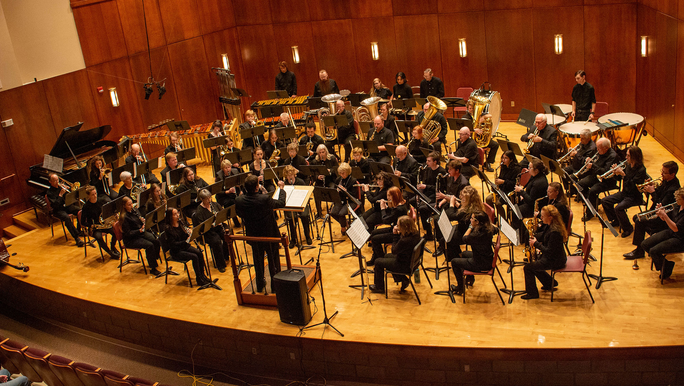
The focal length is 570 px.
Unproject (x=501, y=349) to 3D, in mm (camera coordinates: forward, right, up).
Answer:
(5742, 1596, -1562)

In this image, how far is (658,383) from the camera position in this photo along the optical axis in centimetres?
567

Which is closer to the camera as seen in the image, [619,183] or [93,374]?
[93,374]

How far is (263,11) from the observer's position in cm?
1495

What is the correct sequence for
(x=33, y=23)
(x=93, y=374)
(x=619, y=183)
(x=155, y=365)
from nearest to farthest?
(x=93, y=374) → (x=155, y=365) → (x=619, y=183) → (x=33, y=23)

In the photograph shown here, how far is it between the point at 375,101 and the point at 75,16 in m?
6.38

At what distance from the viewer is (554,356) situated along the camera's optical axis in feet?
18.6

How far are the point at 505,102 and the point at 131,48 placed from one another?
339 inches

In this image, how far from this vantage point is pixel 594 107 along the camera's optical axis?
10305 millimetres

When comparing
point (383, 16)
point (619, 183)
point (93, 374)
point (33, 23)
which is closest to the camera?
point (93, 374)

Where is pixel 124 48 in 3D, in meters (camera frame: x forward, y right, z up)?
(12.73, -4.83, 3.21)

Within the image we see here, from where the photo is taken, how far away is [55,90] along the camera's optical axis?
11453 mm

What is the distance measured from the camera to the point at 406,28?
45.0 feet

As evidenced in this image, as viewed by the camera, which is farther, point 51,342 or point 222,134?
point 222,134

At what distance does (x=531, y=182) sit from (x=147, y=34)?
376 inches

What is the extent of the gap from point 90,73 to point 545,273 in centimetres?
1002

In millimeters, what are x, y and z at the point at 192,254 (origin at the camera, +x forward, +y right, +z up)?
(7711, -2015, -820)

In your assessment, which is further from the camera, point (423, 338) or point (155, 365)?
point (155, 365)

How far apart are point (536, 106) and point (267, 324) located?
28.7 feet

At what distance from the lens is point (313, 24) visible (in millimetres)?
14672

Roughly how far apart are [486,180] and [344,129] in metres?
4.33

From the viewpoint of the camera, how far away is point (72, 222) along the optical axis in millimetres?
9703

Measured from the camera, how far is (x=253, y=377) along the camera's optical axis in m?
6.80
